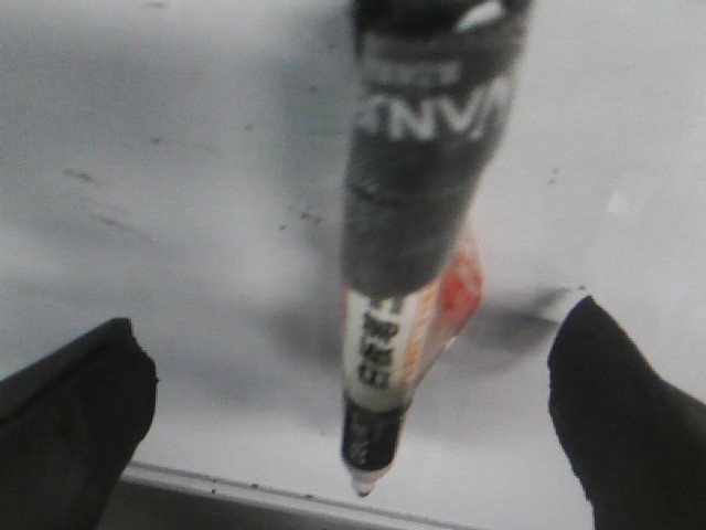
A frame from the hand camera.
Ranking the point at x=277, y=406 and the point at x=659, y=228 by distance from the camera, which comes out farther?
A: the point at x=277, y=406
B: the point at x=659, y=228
A
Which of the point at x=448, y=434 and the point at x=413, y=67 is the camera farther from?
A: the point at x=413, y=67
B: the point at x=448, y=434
B
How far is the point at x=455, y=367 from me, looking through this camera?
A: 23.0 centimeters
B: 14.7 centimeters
B
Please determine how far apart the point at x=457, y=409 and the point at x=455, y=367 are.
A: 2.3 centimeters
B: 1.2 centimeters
A
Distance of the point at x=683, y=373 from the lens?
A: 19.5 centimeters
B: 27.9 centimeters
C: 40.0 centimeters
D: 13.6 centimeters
D
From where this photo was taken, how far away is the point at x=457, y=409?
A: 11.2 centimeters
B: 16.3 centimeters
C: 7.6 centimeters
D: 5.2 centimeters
B
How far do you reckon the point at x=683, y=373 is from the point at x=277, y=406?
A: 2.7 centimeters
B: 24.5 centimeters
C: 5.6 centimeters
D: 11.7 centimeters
D
